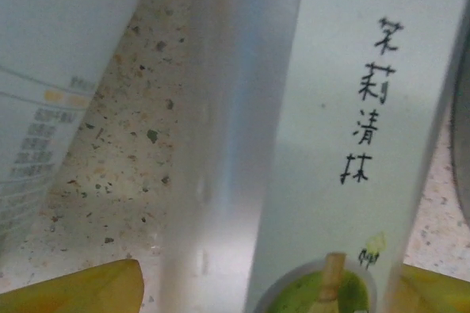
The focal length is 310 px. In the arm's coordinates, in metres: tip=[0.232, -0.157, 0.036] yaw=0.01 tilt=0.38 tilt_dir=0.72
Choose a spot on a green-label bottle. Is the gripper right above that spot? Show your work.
Green-label bottle: pixel (341, 134)
Going straight down, the gripper lands at: (257, 278)
Error right in the picture ≈ 0.004 m
Error up in the picture ≈ 0.047 m
Picture right, in the arm's axes = (cos(yaw), sin(yaw)) = (cos(0.01), sin(0.01)) = (1.000, 0.010)
Picture up, in the arm's axes = (-sin(yaw), cos(yaw)) = (-0.010, 1.000)
Move = error right × picture right + error up × picture up = 0.004 × (1.000, 0.010) + 0.047 × (-0.010, 1.000) = (0.004, 0.047) m
Target = tip + move = (0.232, -0.157) + (0.004, 0.047) = (0.236, -0.110) m
Length of the move = √(0.004² + 0.047²) = 0.047 m
Lined up (within 0.02 m)? 0.047 ≥ 0.02, so no
